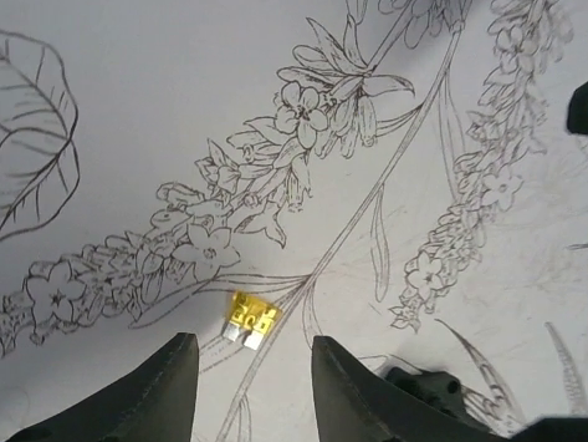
Give me the fingertip distance to the small yellow fuse at x=254, y=315. Give it in centimeters. Tell me briefly.
4 cm away.
